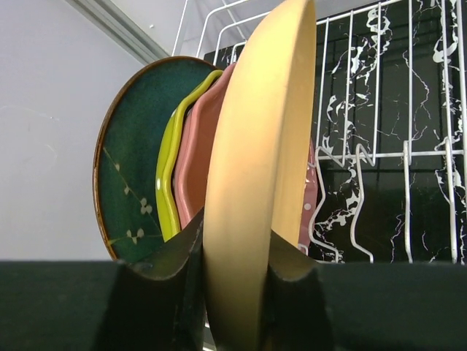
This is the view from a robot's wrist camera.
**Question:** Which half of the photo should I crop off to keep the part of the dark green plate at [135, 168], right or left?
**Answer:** right

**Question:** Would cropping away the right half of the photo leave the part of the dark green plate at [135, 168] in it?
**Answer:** yes

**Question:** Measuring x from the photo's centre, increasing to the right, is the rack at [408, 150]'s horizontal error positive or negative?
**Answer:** positive

